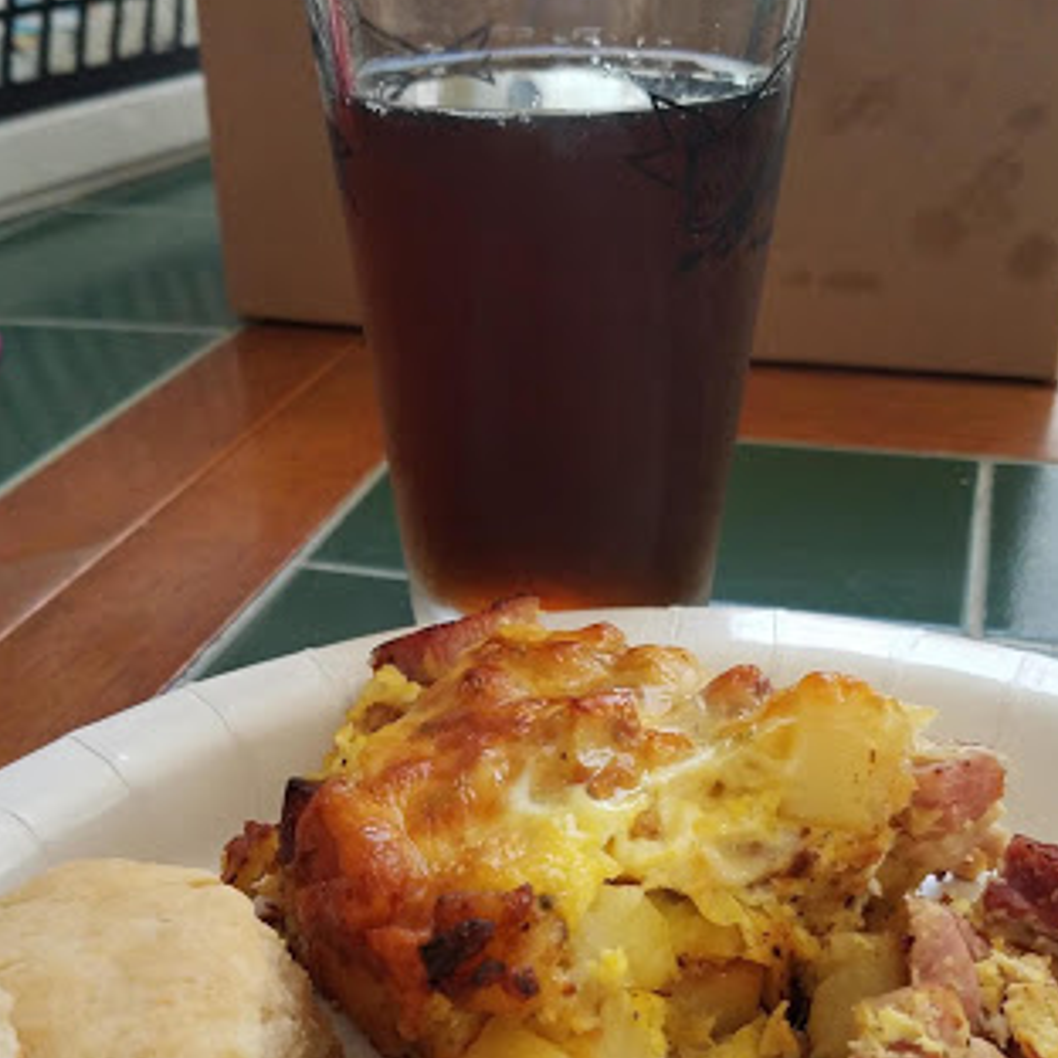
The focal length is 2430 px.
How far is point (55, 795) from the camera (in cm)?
40.3
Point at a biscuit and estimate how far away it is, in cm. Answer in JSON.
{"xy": [154, 1029], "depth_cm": 34.2}
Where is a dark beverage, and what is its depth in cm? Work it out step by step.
Location: (564, 310)
Endpoints: (557, 601), (564, 52)
Size in pixels = √((564 - 557)² + (601 - 52)²) = 549 px
Actual size ≈ 9.5 cm
Depth = focal length · actual size / size in pixels = 2430 · 9.5 / 549 = 42.0 cm
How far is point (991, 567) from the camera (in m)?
0.533
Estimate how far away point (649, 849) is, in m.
0.373
